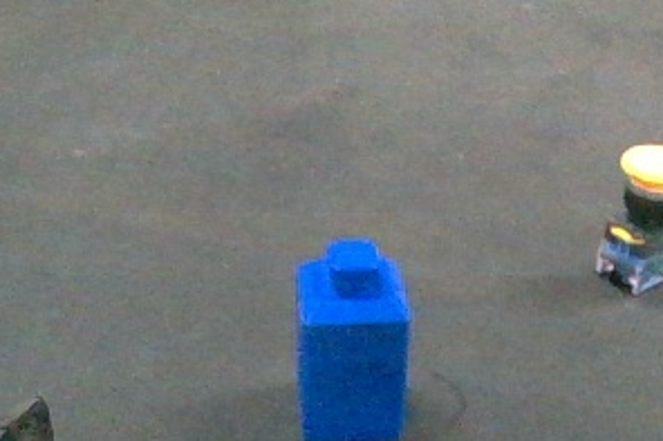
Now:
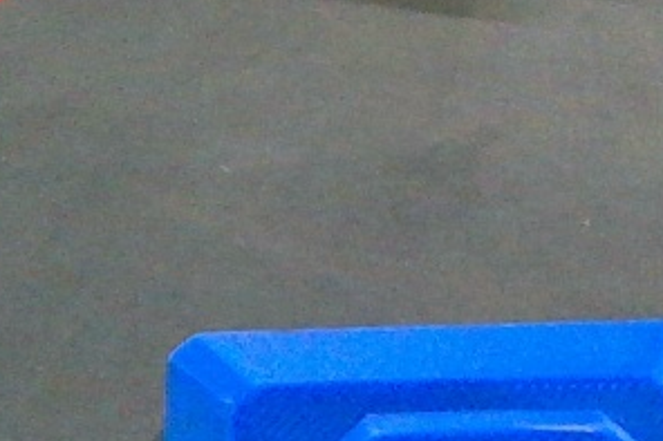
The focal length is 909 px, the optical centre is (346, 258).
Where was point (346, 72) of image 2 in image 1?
[192, 54]
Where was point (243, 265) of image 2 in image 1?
[110, 238]
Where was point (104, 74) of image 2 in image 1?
out of view
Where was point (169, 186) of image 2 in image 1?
[17, 176]
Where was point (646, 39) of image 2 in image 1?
out of view
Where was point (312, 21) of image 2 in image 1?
[149, 13]
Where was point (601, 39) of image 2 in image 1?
[441, 2]
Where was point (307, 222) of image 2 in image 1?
[174, 191]
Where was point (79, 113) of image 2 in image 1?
out of view
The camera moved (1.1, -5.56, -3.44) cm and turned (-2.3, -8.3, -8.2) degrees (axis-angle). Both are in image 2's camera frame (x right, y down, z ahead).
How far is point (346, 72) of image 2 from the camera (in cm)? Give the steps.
Match in image 1: (192, 54)
Lens distortion: small
With the camera's turn undone = (192, 54) rotated by (2.3, 8.3, 8.2) degrees = (357, 7)
Shift in y = 7 - 72 = -65 px
Pixels from centre = 7 - 258 = -251 px
Depth = (focal length · move down - pixels from centre · move ahead) / shift = (909 · (-5.56) - (-251) · (-3.44)) / (-65) = (-5054.04 - 863.44) / (-65) = -5917.48 / (-65) = 91.0 cm
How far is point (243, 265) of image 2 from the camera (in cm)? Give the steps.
Match in image 1: (110, 238)
Lens distortion: small
With the camera's turn undone = (110, 238) rotated by (2.3, 8.3, 8.2) degrees = (253, 179)
Shift in y = 179 - 265 = -86 px
Pixels from centre = 179 - 258 = -79 px
Depth = (focal length · move down - pixels from centre · move ahead) / shift = (909 · (-5.56) - (-79) · (-3.44)) / (-86) = (-5054.04 - 271.76) / (-86) = -5325.8 / (-86) = 61.9 cm
